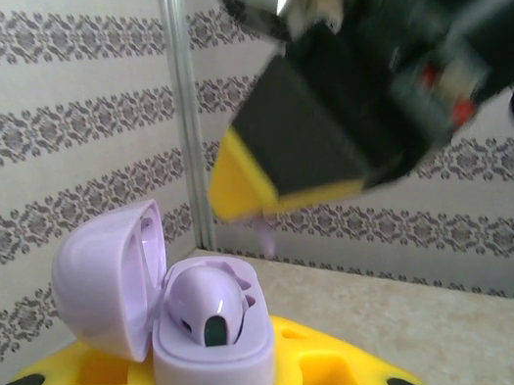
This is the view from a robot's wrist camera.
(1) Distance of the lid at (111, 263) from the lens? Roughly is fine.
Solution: 6 cm
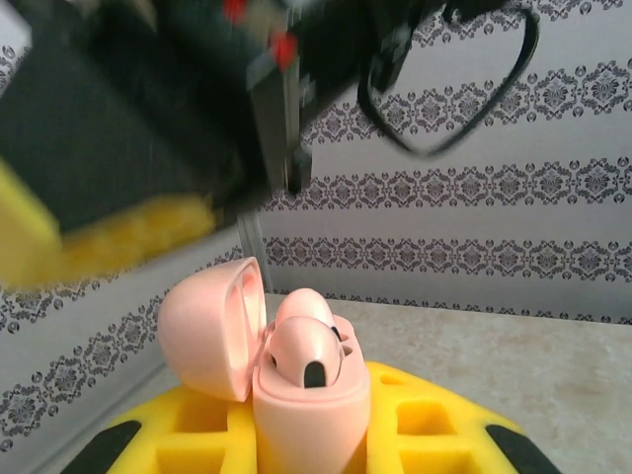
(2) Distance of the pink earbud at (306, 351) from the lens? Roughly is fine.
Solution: 6 cm
